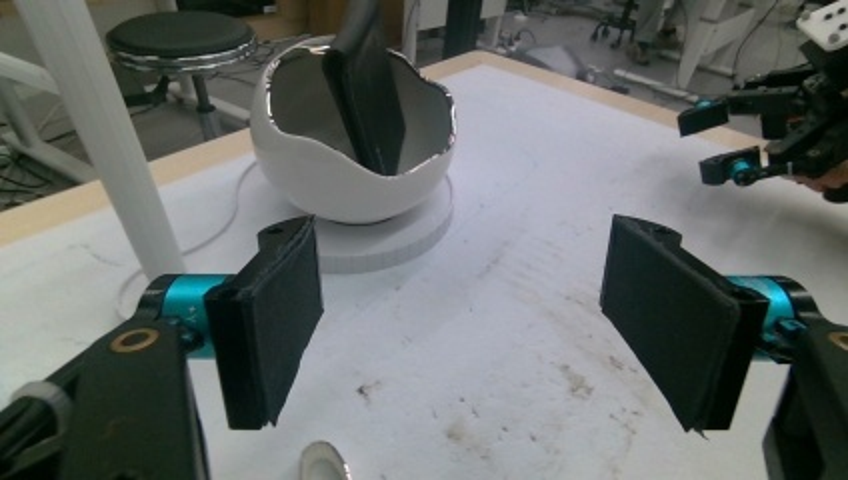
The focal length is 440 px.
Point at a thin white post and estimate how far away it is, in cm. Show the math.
Position in the image: (103, 141)
Edges: (83, 143), (130, 121)
Span in pixels = √((130 − 83)² + (143 − 121)²) = 52 px
Actual span ≈ 2.0 cm
Depth = focal length × actual span ÷ span in pixels = 440 × 2.0 ÷ 52 = 16.9 cm
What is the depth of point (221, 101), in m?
1.73
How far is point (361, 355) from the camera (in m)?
0.24
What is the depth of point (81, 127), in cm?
17.6
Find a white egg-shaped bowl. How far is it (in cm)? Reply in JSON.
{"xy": [351, 175], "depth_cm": 24.4}
